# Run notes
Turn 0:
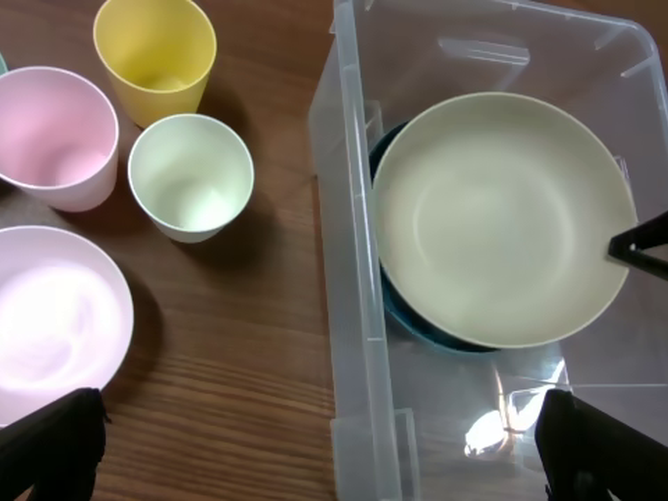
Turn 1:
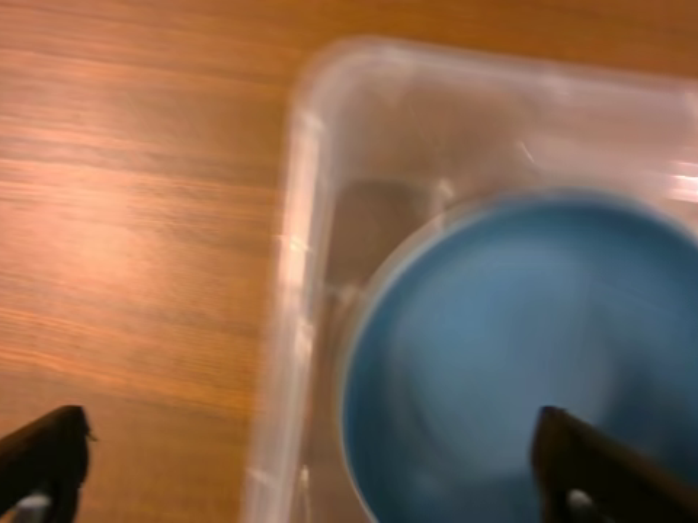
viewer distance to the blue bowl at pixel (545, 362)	11.2 in
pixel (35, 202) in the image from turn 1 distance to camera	11.2 in
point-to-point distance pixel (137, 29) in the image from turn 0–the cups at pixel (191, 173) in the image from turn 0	4.2 in
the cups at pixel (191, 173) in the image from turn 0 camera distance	13.8 in
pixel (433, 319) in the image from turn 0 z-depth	12.9 in
